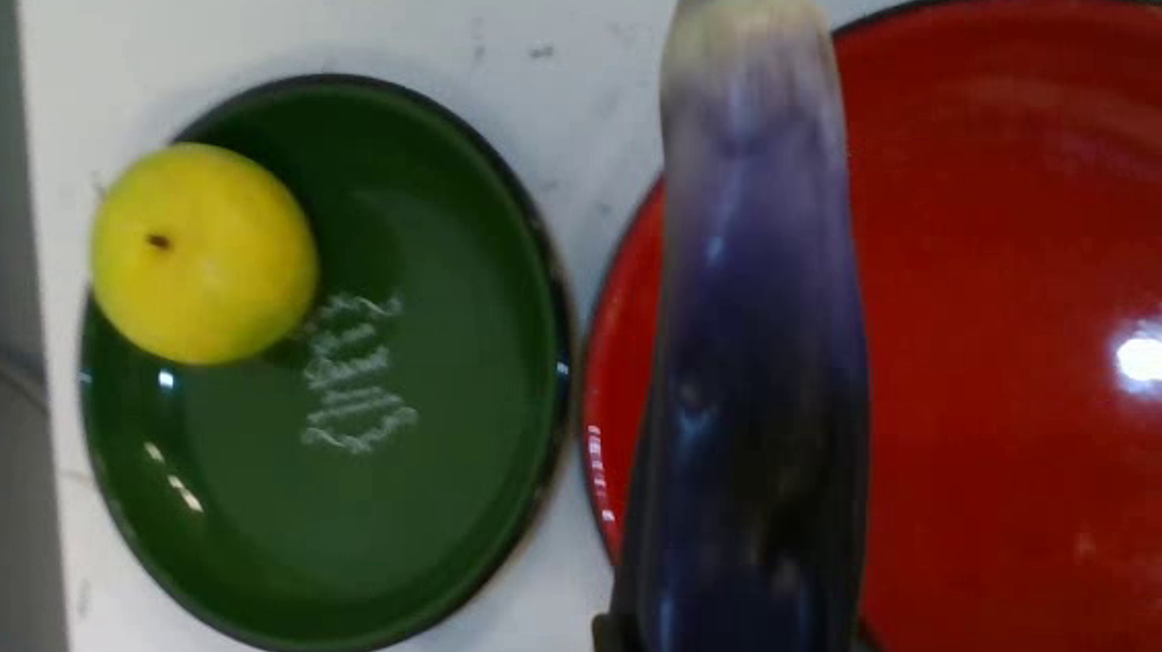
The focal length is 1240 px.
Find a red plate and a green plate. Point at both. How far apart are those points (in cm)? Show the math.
Red plate: at (1017, 387), depth ~ 40.3 cm
Green plate: at (402, 529), depth ~ 49.5 cm
Difference in the image plane ~ 21.2 cm
Depth difference = 49.5 - 40.3 = 9.2 cm
Distance = sqrt(difference in the image plane**2 + depth difference**2) = sqrt(21.2**2 + 9.2**2) = 23.1 cm
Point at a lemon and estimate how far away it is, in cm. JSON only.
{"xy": [204, 251], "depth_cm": 45.2}
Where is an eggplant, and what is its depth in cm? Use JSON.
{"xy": [751, 465], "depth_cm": 15.2}
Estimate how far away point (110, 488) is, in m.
0.52
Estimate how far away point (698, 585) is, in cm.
15.6
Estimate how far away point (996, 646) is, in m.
0.41
